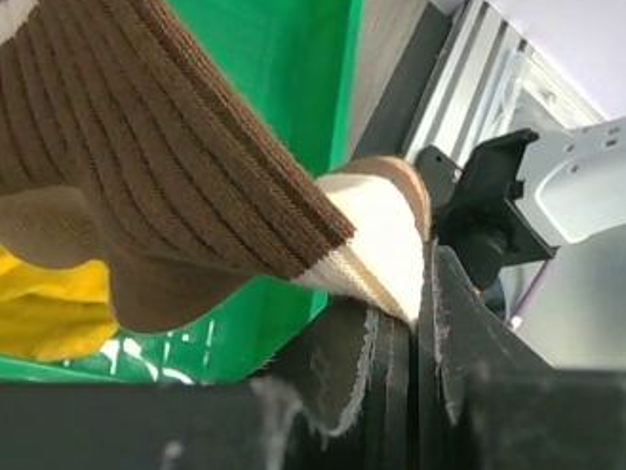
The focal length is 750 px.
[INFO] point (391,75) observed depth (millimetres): 655
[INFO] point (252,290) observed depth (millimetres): 510
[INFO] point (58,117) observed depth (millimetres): 127
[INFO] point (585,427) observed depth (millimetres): 32
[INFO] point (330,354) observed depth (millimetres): 86
